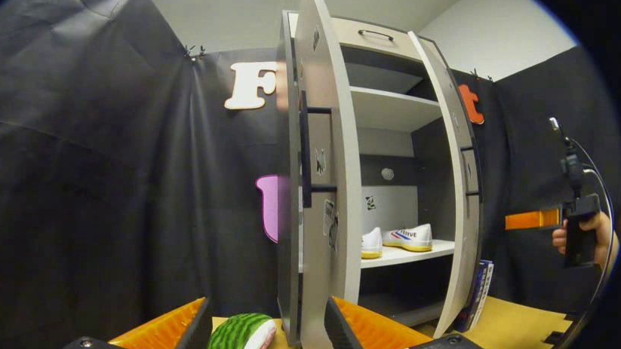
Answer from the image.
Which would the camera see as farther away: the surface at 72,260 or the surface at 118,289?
I'd go with the surface at 118,289.
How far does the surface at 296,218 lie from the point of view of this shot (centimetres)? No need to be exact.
Roughly 42 cm.
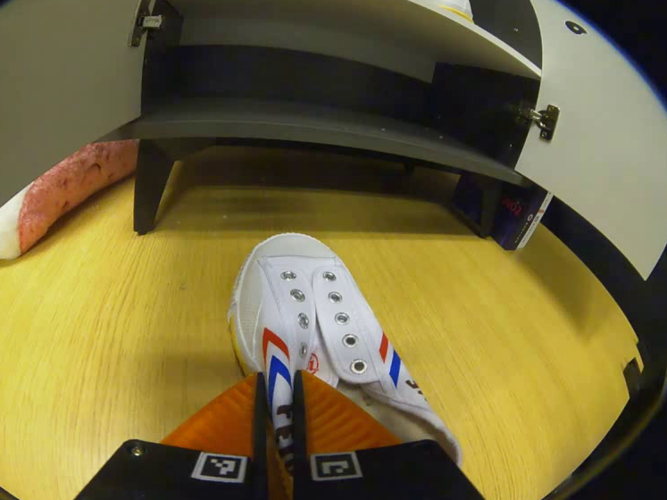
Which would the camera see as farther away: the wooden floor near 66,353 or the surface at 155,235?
I'd go with the surface at 155,235.
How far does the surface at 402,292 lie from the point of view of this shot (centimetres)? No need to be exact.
Roughly 28 cm.
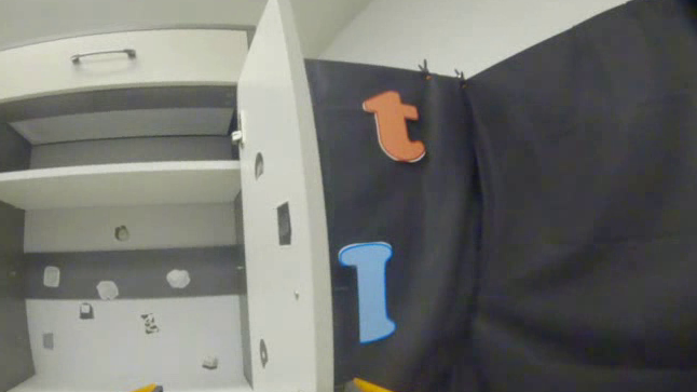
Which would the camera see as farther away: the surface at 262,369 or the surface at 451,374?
I'd go with the surface at 451,374.
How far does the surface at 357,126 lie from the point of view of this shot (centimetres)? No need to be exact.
Roughly 114 cm.
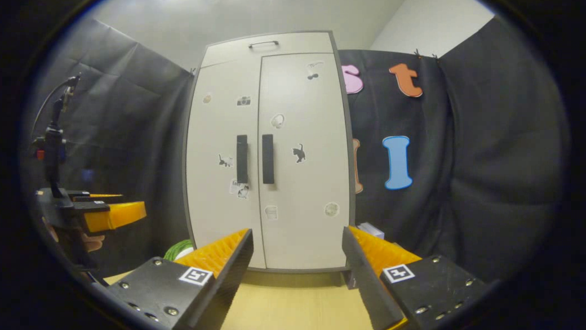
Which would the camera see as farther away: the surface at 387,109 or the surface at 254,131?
I'd go with the surface at 387,109.
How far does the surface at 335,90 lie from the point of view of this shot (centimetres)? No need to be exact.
Roughly 50 cm.
